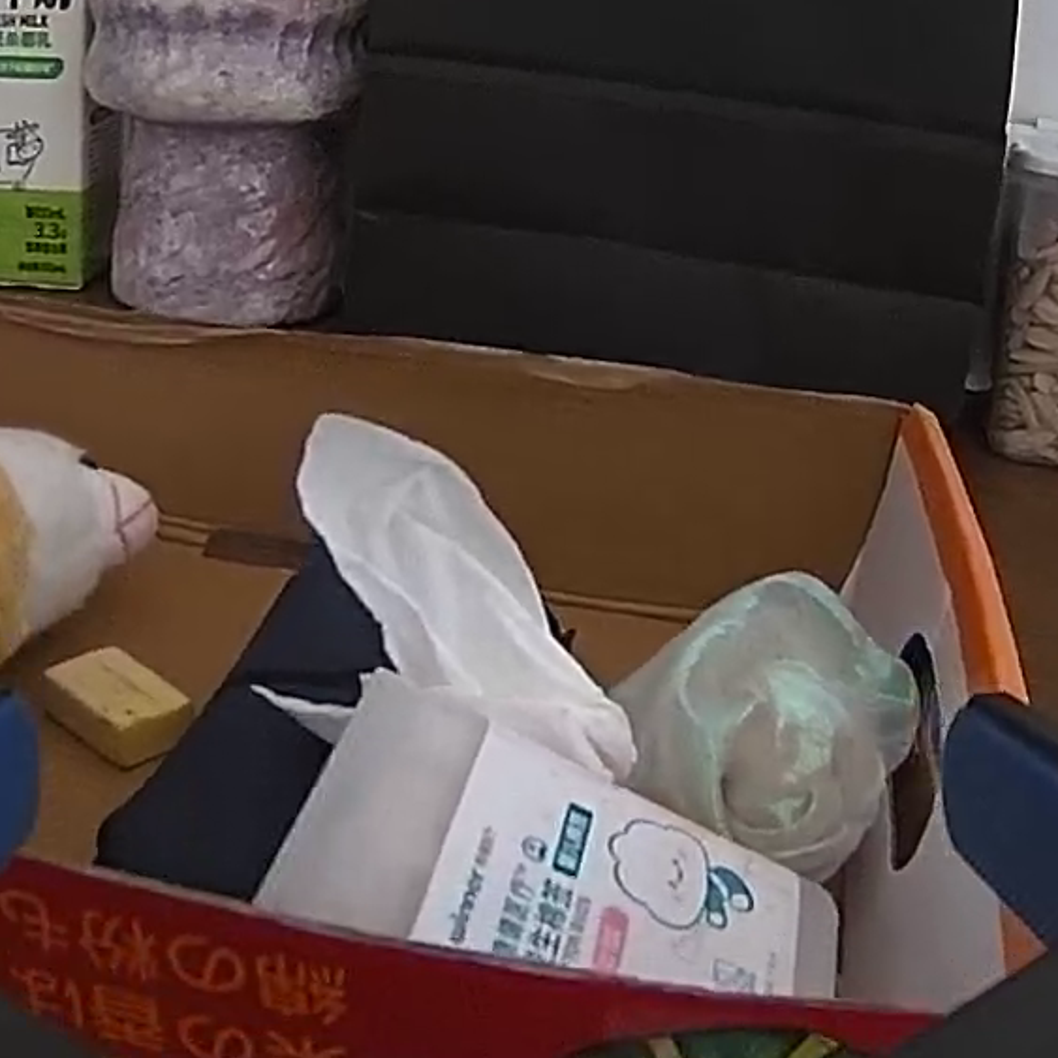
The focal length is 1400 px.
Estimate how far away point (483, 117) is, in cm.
54.4
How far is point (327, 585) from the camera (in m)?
0.323
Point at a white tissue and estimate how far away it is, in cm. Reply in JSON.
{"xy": [455, 604], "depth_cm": 23.0}
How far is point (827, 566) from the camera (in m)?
0.371
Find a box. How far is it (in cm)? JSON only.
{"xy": [215, 1002], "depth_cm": 16.2}
